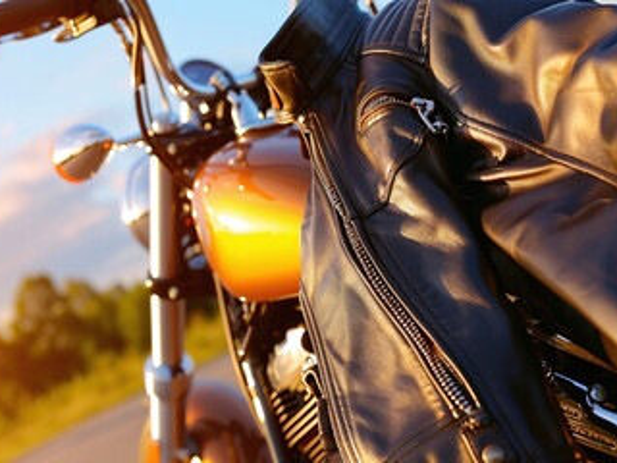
| more distant: the point at (317, 290) or the fuel tank at pixel (253, 213) | fuel tank at pixel (253, 213) |
| estimated depth of the point at (355, 234) (centimetres) | 180 |
| shallower of the point at (263, 166) and the point at (467, 251) | point at (467, 251) |
